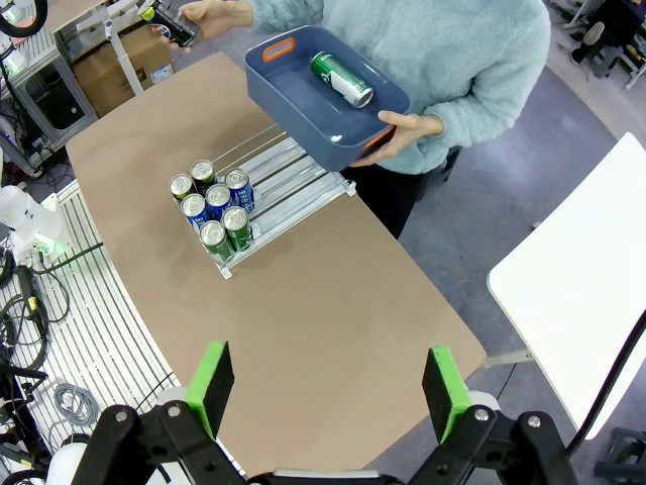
Q: How far from the camera would you say pixel 185,276 is in cm? Reply in plain English.
A: I'd estimate 79.8cm.
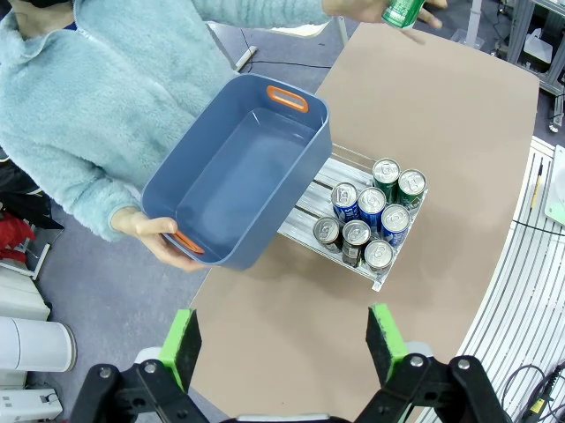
Q: How far from the camera would you say pixel 86,351 is in cm? Reply in plain English.
A: I'd estimate 182.2cm.
